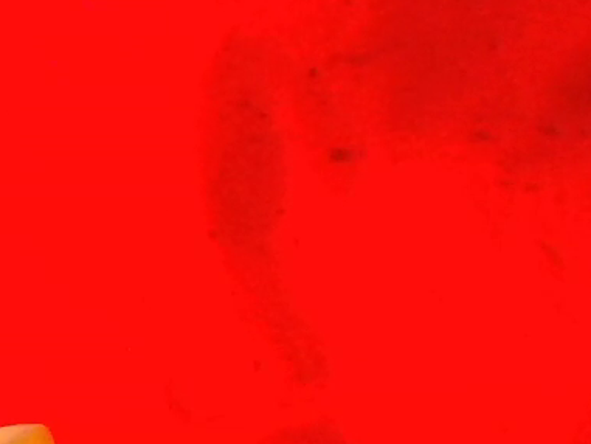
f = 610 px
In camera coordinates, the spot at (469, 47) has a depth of 141 millimeters.
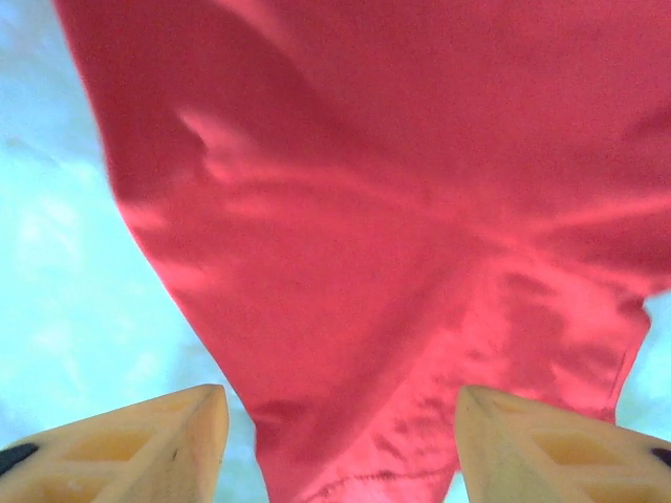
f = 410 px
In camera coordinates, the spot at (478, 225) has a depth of 165 millimeters.
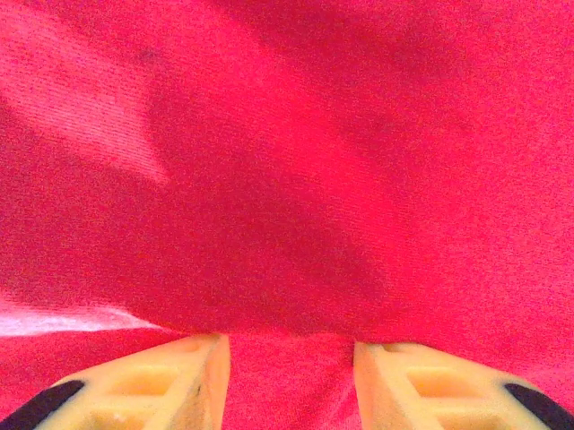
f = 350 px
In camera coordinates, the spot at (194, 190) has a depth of 73 millimeters.
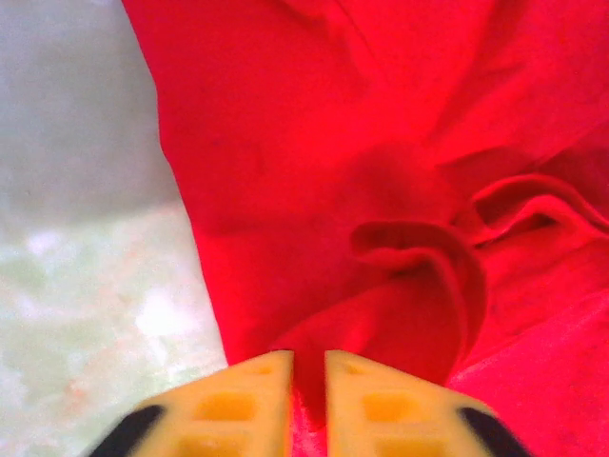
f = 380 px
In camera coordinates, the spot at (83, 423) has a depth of 137 millimeters.
